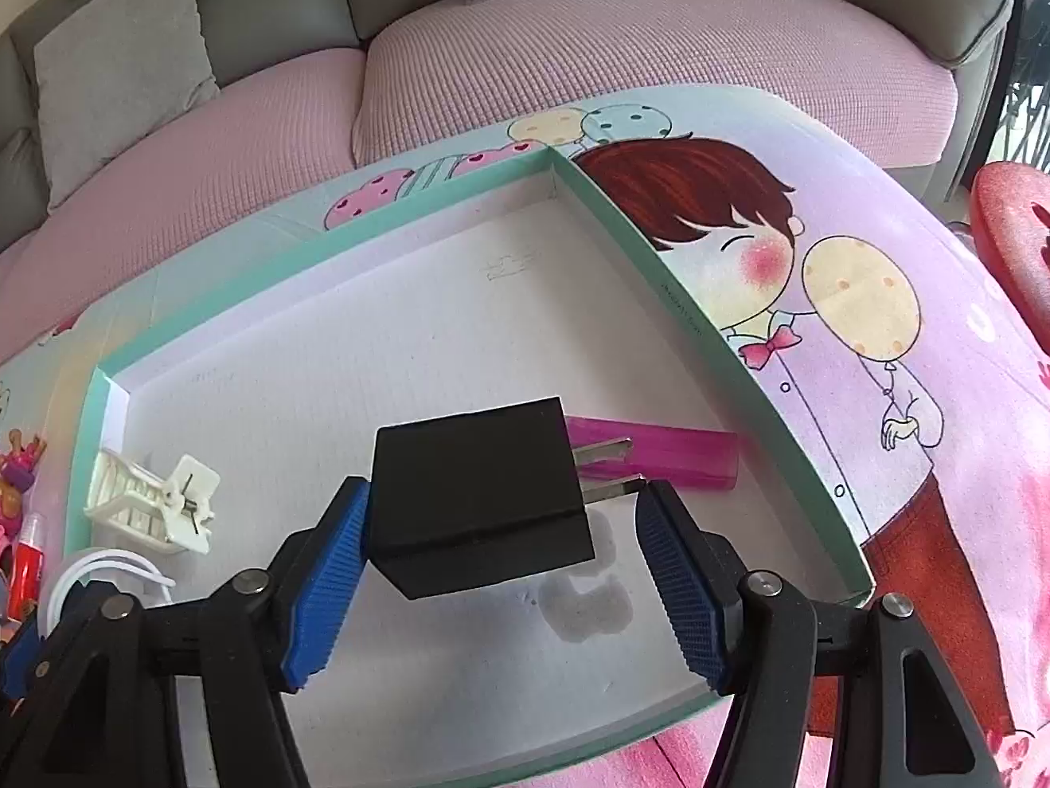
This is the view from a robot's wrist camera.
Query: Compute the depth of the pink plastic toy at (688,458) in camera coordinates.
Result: Around 14.5 cm.
